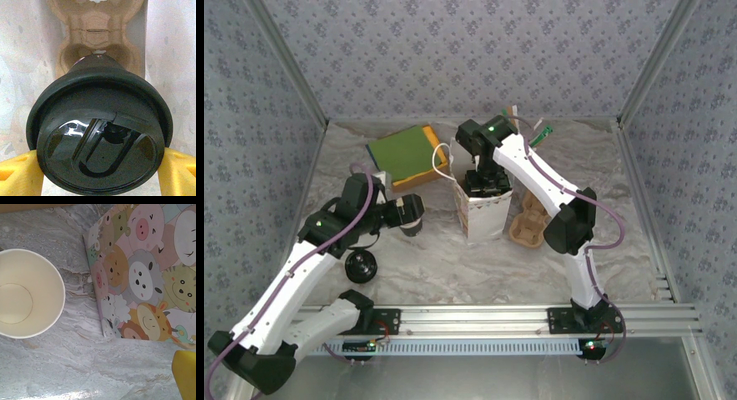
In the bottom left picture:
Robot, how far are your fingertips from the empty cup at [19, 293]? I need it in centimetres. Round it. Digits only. 21
